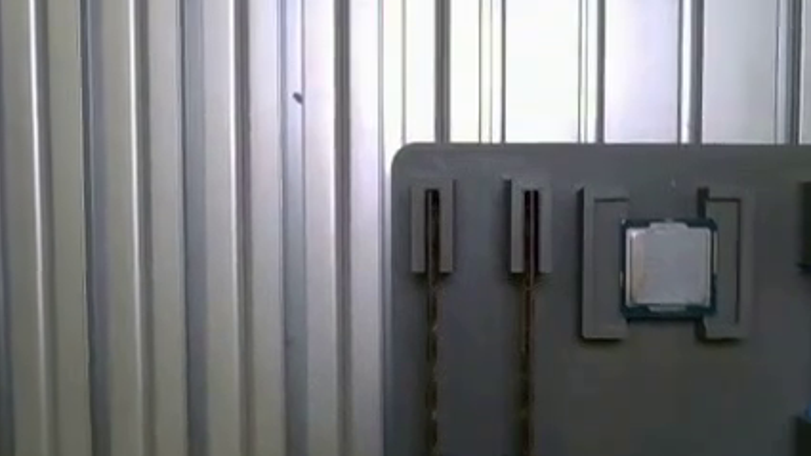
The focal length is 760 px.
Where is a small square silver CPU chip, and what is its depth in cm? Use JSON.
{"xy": [668, 252], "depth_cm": 28.2}
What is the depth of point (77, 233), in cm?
29.9
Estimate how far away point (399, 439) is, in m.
0.298
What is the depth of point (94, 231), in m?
0.299
